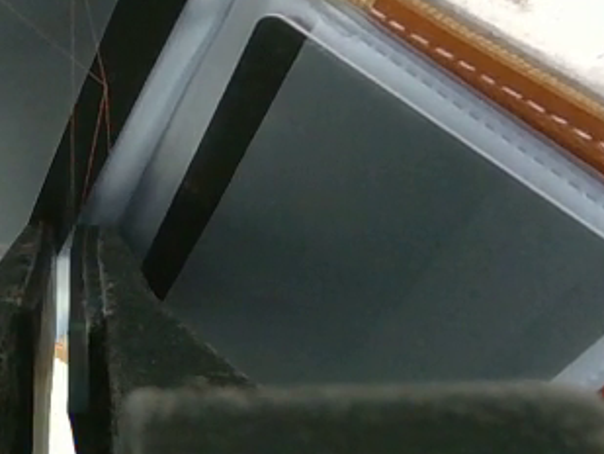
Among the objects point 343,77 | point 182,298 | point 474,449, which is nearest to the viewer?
point 474,449

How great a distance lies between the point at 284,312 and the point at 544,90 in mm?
47

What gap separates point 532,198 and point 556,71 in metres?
0.02

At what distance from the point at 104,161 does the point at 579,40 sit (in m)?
0.07

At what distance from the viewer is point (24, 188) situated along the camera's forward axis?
134 mm

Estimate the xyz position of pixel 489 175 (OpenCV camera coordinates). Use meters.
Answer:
(0.021, -0.006, 0.107)

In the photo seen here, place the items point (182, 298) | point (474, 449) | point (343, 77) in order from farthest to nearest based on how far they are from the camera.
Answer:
point (182, 298) > point (343, 77) > point (474, 449)

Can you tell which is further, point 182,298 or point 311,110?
point 182,298

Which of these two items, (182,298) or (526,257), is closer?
(526,257)

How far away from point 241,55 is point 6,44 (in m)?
0.03

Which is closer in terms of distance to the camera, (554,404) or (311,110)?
(554,404)

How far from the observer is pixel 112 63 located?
0.12 metres

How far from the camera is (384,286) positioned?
12.0 centimetres

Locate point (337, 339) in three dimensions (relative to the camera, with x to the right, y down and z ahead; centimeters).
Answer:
(0.4, 1.6, 12.8)

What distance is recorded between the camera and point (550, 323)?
11.3 cm

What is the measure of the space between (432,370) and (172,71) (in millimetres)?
54

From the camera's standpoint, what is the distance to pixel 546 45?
4.28 inches

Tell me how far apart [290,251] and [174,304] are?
0.92 inches

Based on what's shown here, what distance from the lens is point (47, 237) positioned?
5.37 inches

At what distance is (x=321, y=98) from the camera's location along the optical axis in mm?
110

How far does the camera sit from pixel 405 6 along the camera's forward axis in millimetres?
107

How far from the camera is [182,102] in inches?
4.68

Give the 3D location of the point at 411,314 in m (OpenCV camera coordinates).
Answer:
(0.014, 0.011, 0.121)
